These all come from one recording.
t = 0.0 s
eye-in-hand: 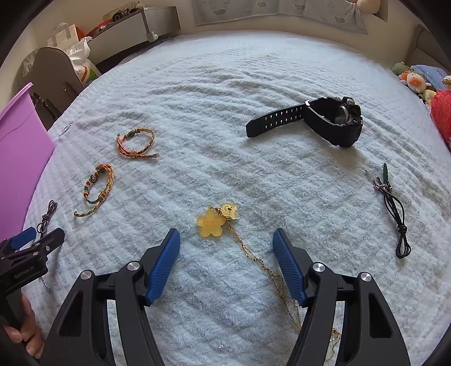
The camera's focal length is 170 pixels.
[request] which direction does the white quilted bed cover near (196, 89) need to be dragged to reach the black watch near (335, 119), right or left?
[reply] right
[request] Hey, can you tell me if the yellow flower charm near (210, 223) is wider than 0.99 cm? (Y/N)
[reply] Y
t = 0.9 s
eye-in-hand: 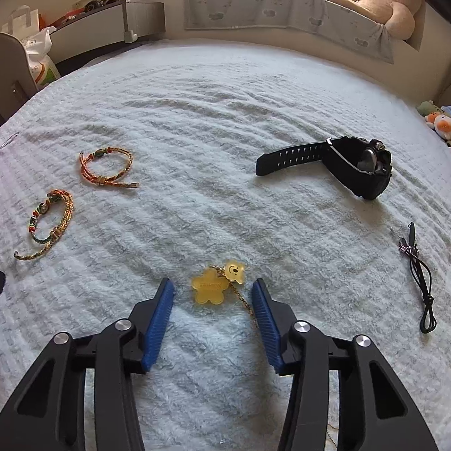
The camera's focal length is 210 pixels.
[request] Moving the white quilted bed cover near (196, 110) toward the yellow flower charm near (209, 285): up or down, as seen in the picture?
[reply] down
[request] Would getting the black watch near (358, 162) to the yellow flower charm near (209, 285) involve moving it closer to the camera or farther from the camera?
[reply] closer
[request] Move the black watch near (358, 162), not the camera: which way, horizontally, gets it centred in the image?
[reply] left
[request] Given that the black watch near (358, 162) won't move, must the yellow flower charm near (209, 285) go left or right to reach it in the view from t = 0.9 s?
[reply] right
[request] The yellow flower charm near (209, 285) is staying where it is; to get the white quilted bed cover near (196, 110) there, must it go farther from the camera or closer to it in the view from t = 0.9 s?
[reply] closer
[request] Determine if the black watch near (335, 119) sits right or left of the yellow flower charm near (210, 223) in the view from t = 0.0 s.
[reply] right
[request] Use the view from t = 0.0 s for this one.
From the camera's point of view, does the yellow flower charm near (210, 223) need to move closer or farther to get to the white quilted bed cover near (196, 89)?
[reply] farther
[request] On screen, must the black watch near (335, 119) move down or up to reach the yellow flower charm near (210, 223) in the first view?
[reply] down
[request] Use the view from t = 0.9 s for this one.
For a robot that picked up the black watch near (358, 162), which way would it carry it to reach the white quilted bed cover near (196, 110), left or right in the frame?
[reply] left
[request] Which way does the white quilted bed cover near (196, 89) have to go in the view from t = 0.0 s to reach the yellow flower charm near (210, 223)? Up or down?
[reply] down
